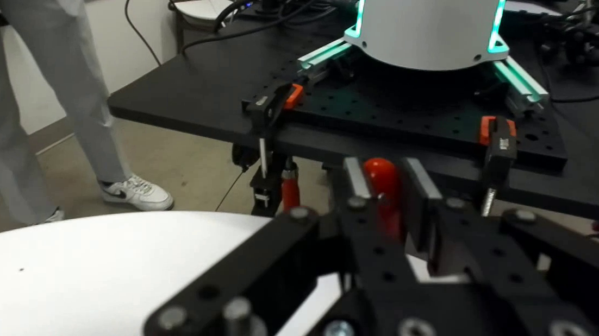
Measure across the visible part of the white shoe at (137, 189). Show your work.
Real span ≈ 10.8 cm
Edge pixels: (133, 206), (141, 177)
Span in pixels = √((141 - 133)² + (206 - 177)²) = 30 px
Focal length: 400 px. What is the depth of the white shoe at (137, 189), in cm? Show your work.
Depth = focal length × real span / span in pixels = 400 × 10.8 / 30 = 144.0 cm
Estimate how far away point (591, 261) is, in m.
0.102
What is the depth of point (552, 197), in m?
0.311
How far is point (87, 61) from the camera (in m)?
1.125
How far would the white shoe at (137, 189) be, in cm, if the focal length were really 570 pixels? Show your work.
Depth = focal length × real span / span in pixels = 570 × 10.8 / 30 = 205.2 cm
